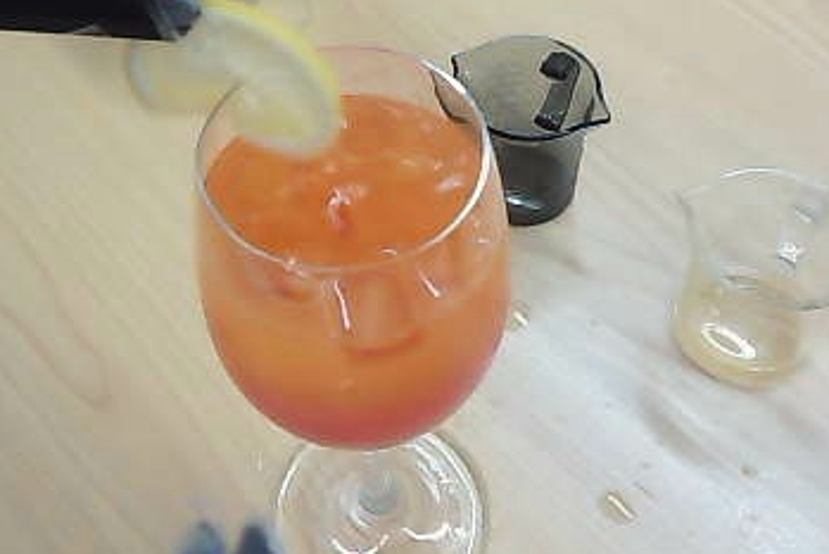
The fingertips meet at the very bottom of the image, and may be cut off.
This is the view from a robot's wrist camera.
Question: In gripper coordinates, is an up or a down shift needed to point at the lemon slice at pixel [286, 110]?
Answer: down

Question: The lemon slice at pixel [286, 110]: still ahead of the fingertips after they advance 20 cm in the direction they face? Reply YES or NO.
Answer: NO

